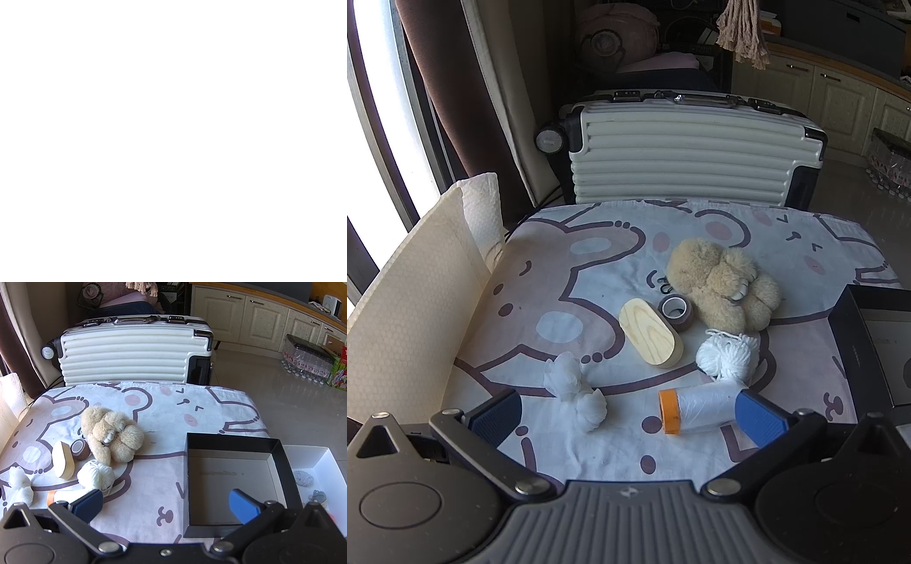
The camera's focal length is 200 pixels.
range delta the white suitcase near <135, 349> minus the black box near <282, 459> = 18.9 centimeters
range delta the surface at <213, 383> minus the brown tape roll near <80, 450> = 60.6 centimeters
range delta the white tray near <332, 470> minus the oval wooden block near <63, 460> = 14.6 centimeters
range delta the surface at <213, 419> minus the white yarn ball near <95, 475> = 19.1 centimeters
3D distance between the black box near <282, 459> and the white yarn ball near <95, 475> = 34.8 centimeters
the surface at <97, 385>/the surface at <186, 538> closer to camera = The surface at <186, 538>
